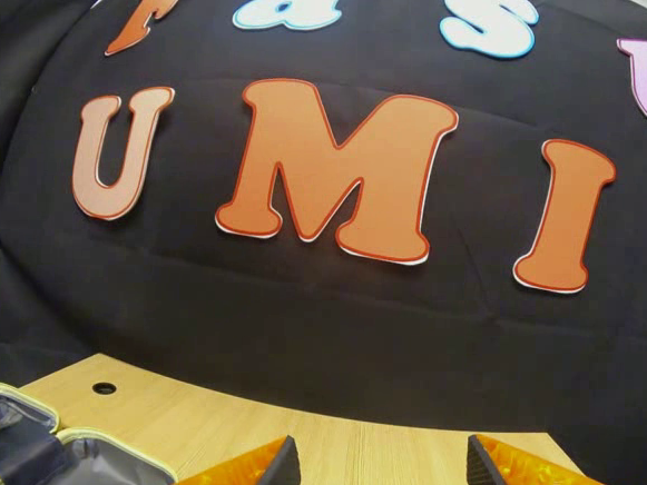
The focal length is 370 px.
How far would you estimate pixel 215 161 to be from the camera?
590 millimetres

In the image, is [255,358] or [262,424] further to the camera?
[255,358]

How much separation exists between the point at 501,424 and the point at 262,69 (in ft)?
2.994

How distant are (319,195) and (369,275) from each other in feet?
0.549

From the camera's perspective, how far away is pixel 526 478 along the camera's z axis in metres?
0.081

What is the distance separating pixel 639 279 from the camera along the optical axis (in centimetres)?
49.3

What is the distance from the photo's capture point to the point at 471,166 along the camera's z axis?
1.725 feet

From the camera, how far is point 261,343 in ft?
2.049

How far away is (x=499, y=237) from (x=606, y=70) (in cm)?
47.0

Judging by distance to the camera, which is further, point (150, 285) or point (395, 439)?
point (150, 285)

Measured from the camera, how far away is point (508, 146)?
1.680 feet

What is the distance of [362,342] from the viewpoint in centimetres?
59.5

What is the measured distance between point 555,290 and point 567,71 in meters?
0.474

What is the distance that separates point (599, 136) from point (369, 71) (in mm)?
430

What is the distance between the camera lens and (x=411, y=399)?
0.600 m

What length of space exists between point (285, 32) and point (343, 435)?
84.8 cm

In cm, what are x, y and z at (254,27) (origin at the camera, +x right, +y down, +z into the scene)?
(-15.4, -47.6, 56.7)

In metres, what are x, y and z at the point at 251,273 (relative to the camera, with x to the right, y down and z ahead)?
(-0.125, 0.057, 0.606)

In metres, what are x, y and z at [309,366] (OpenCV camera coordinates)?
(-0.032, 0.255, 0.618)

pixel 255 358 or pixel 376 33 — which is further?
pixel 255 358

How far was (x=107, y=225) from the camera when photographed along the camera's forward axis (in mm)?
632
